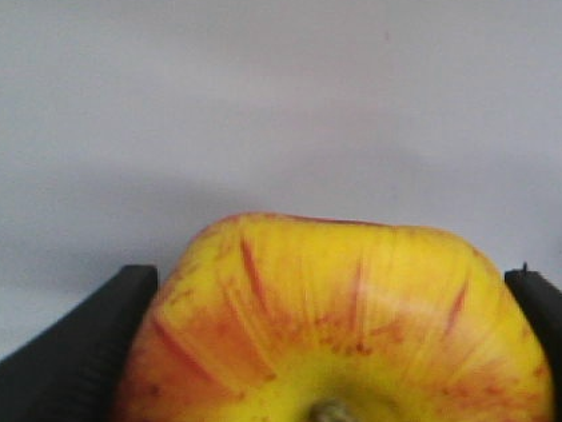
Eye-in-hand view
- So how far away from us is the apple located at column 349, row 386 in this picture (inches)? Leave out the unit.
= 3.6
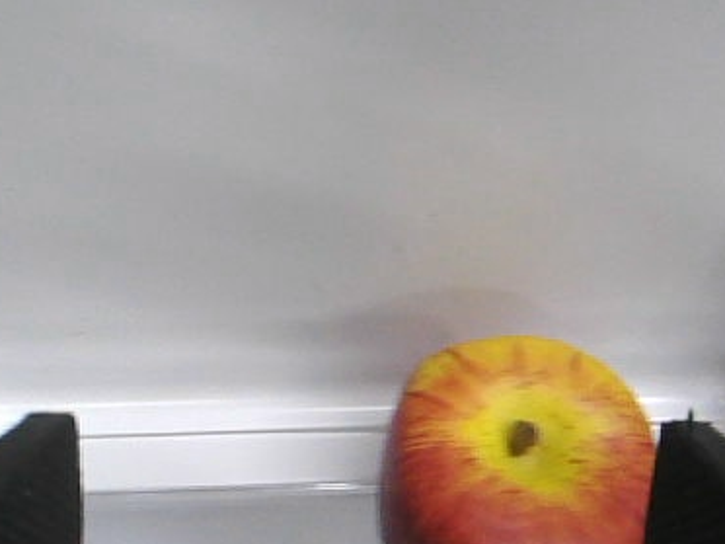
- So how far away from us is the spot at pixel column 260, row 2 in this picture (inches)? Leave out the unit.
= 7.3
